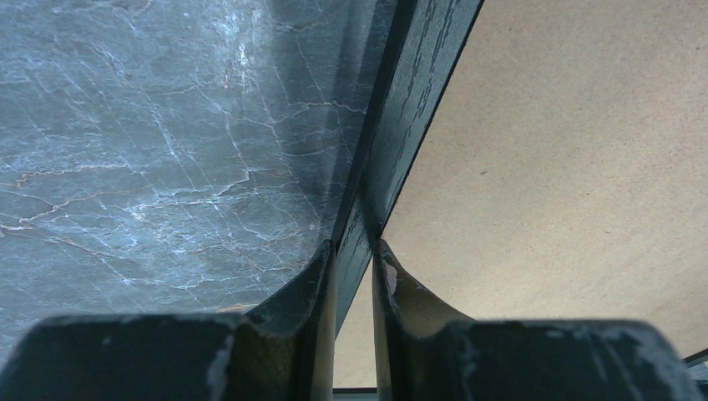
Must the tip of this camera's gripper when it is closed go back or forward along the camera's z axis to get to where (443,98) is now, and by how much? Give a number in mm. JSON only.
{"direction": "back", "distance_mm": 43}

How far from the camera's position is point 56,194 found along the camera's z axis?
0.436 ft

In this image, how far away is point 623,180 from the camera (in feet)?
0.446

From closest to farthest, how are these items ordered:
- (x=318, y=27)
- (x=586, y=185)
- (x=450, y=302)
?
(x=318, y=27), (x=586, y=185), (x=450, y=302)

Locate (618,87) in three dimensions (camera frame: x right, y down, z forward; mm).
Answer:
(77, -34, 107)

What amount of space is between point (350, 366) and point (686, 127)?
0.769 ft

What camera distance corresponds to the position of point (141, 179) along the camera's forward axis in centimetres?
13.1

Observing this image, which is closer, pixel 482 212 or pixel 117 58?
pixel 117 58

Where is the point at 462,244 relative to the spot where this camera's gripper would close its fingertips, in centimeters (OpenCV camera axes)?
(4.7, 0.0, 0.9)

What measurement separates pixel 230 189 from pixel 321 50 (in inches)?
2.56

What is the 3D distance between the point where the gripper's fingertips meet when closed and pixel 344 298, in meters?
0.049

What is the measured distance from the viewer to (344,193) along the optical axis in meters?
0.143

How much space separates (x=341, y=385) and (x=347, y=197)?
0.216 metres

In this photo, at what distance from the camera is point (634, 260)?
0.179 meters

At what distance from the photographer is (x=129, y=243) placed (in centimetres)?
15.7

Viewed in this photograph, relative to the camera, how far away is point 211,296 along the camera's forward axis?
19.5cm

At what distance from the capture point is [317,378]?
6.6 centimetres

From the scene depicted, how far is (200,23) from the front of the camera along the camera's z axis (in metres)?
0.094

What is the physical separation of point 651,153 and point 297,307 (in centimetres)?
13.4

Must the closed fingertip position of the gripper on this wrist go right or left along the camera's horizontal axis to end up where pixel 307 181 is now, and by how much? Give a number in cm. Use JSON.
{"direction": "left", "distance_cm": 1.8}

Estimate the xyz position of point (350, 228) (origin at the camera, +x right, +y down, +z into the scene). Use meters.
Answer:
(-0.004, 0.011, 0.146)

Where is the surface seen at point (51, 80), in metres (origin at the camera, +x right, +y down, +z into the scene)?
(-0.088, -0.034, 0.102)

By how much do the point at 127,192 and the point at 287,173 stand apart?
0.201 ft

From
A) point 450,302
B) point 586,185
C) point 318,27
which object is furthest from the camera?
point 450,302

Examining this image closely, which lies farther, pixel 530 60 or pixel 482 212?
pixel 482 212

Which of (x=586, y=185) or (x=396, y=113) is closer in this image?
(x=396, y=113)

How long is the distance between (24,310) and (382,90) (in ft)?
0.725
